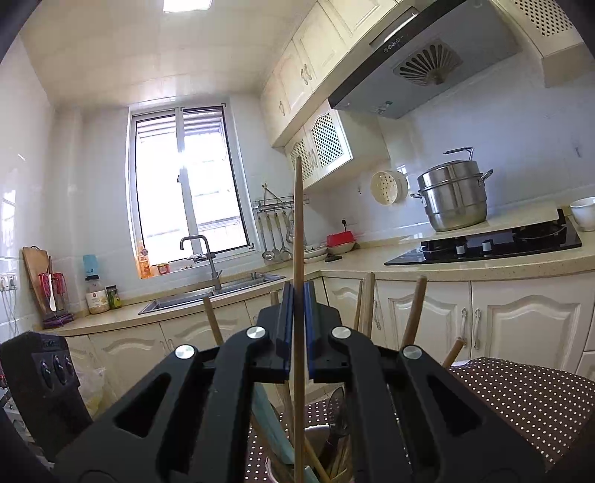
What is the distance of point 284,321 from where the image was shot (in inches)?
3.30

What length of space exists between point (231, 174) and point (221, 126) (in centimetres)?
45.4

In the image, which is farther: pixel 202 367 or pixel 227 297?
pixel 227 297

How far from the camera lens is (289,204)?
1.729m

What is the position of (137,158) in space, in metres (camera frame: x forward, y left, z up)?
(1.401, 1.256, 0.559)

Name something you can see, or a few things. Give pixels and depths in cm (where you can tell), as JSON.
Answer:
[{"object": "black hob", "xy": [483, 245], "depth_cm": 49.7}, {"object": "brown polka-dot cloth", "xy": [520, 394]}, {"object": "tap", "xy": [210, 258], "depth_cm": 132.1}, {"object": "steel pot", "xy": [453, 197], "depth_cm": 65.7}]

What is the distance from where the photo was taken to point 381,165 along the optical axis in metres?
1.333

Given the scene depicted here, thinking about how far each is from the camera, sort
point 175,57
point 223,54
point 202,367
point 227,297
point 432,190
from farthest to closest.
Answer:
point 223,54
point 175,57
point 227,297
point 432,190
point 202,367

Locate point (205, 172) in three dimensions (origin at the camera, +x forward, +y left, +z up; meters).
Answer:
(1.626, 0.719, 0.443)

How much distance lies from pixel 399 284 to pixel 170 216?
1.507m

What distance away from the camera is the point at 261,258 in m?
1.604

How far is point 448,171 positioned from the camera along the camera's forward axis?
0.654 meters

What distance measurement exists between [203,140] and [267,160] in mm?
565

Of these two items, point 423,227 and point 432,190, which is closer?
point 432,190

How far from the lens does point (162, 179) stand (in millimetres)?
1478

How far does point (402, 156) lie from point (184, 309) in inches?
53.78

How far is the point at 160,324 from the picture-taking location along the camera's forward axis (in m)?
0.796

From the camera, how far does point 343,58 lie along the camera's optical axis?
2.748ft
